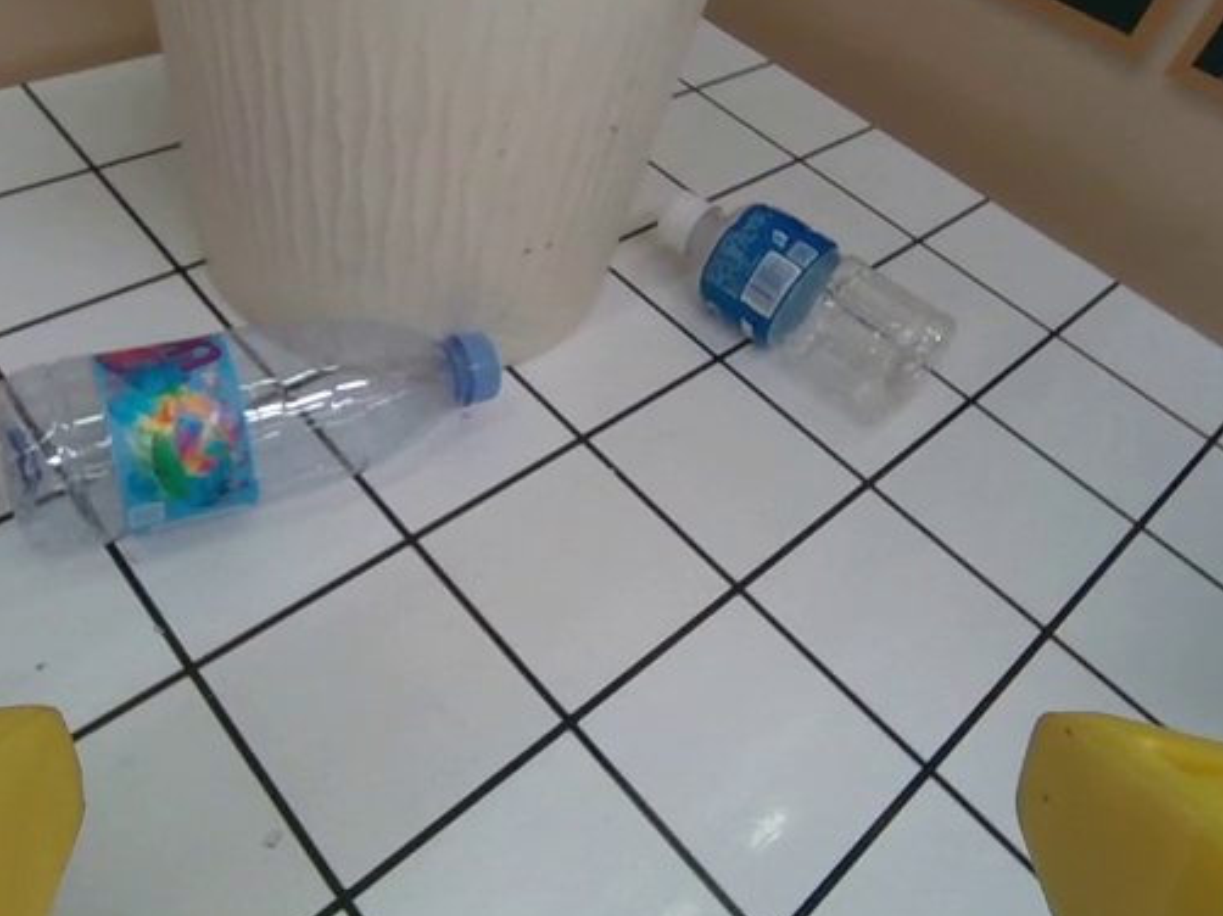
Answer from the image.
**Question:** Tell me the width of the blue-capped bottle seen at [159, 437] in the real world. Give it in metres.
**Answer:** 0.067 metres

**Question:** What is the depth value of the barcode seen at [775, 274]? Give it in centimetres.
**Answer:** 47.9 centimetres

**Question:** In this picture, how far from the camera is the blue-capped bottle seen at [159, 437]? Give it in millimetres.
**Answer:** 341 millimetres

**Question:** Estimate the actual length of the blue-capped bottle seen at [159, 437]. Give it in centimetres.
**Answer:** 19.6 centimetres

